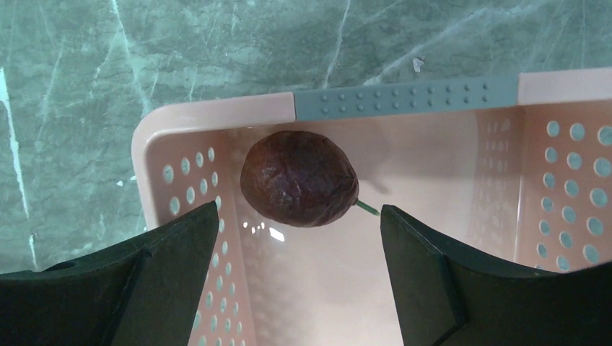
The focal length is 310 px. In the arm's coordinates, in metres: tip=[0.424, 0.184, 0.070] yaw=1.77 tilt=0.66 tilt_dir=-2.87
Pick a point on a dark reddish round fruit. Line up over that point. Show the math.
Dark reddish round fruit: at (298, 176)
Spot straight below the gripper: (301, 205)
Offset right in the picture ≈ -0.001 m
Offset up in the picture ≈ 0.015 m
Picture right, in the arm's axes = (cos(yaw), sin(yaw)) = (cos(1.77), sin(1.77)) = (-0.198, 0.980)
Picture up, in the arm's axes = (-sin(yaw), cos(yaw)) = (-0.980, -0.198)
Move = offset right × picture right + offset up × picture up = -0.001 × (-0.198, 0.980) + 0.015 × (-0.980, -0.198) = (-0.015, -0.004) m
New position = tip + move = (0.424, 0.184) + (-0.015, -0.004) = (0.409, 0.180) m
Length of the move = √((-0.015)² + (-0.004)²) = 0.016 m
Lined up to begin with (within 0.02 m)? 0.016 < 0.02, so yes
